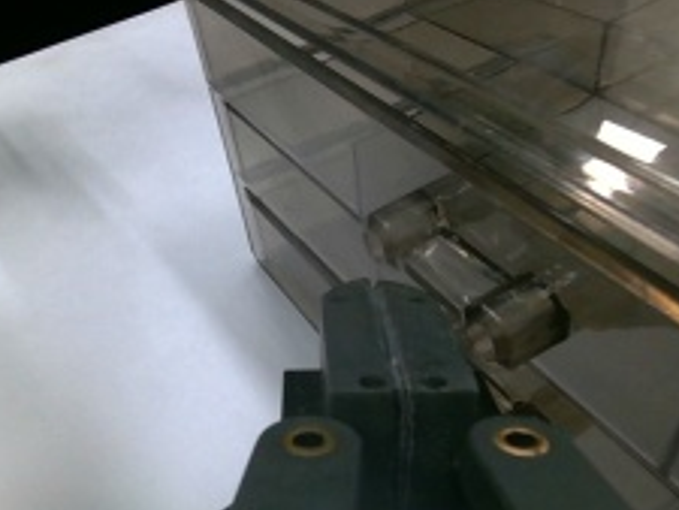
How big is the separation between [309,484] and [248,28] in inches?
4.09

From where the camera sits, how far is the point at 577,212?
0.226 feet

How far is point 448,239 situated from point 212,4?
0.090 metres

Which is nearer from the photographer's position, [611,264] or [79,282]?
[611,264]

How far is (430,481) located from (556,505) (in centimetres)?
2.0

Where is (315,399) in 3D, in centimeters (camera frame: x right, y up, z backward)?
(-0.3, -1.9, -8.4)

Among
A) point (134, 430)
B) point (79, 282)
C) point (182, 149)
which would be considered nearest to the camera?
point (134, 430)

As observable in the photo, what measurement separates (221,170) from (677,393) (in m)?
0.238

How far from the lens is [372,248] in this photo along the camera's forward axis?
13.5cm

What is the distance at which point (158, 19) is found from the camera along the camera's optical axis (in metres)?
0.419

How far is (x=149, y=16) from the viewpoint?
1.393ft

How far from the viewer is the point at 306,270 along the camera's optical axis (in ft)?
0.626

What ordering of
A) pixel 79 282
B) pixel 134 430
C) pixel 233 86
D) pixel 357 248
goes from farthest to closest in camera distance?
1. pixel 79 282
2. pixel 134 430
3. pixel 233 86
4. pixel 357 248

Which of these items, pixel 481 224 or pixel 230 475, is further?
pixel 230 475

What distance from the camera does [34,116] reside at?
0.347 m

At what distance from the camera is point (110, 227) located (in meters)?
0.264

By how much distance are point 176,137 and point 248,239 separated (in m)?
0.091

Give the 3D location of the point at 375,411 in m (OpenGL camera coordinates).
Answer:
(0.004, -0.018, -0.074)

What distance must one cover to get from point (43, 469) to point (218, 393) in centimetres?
5.4

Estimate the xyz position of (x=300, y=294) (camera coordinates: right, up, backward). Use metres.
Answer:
(-0.012, -0.012, -0.205)

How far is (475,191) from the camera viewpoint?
3.33 inches

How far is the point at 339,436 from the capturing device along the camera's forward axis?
69 mm

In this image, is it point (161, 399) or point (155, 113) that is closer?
point (161, 399)
